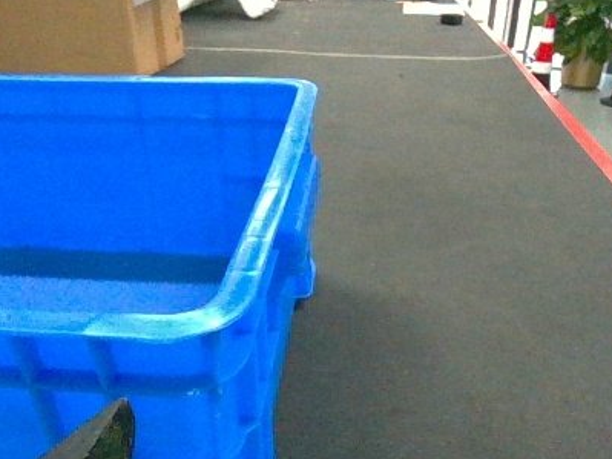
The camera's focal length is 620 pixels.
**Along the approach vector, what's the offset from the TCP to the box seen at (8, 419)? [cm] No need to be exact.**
Roughly 10 cm.

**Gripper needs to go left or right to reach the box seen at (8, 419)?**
Left.

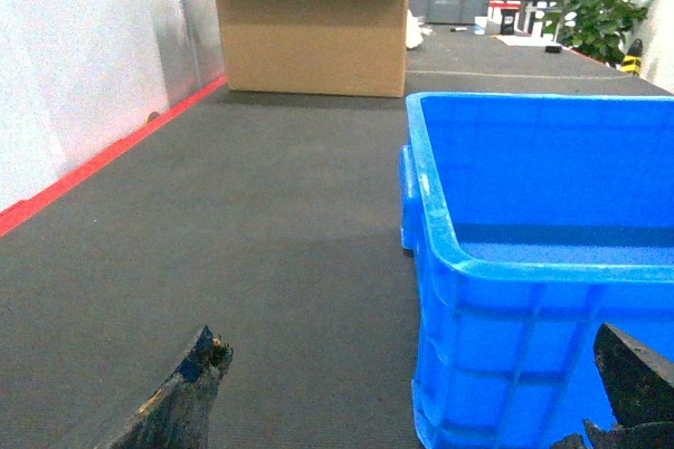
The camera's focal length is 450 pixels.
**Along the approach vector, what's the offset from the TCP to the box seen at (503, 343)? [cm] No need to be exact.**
Roughly 10 cm.

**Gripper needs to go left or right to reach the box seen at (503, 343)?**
Right.

